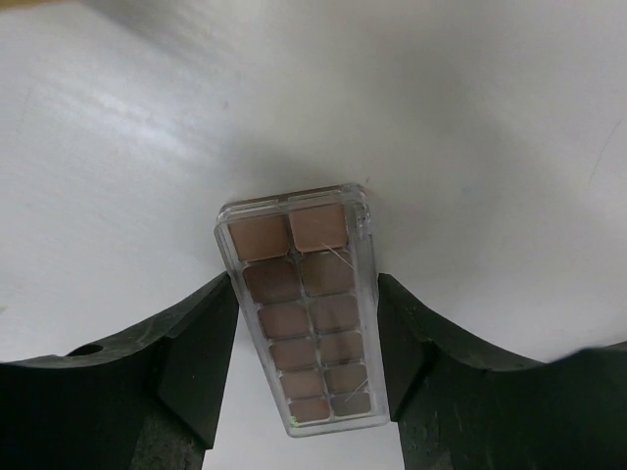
Prompt: Find the distance between the spot at [419, 176] and the camera.
Response: 13.1 cm.

Prompt: The spot at [529, 194] and the spot at [509, 25]: which one is nearer to the camera?
Response: The spot at [509, 25].

Prompt: Seen from the camera, which is farther off, the spot at [409, 305] or the spot at [420, 345]?
Response: The spot at [409, 305].

Prompt: What's the distance to the spot at [612, 304] from the camera position?
Response: 16.4 cm.

Prompt: is the spot at [8, 310] further away than 30 cm from cam
Response: No.

Prompt: Tell me how far it is between the spot at [409, 305] and the spot at [420, 345].
Response: 2.7 cm.

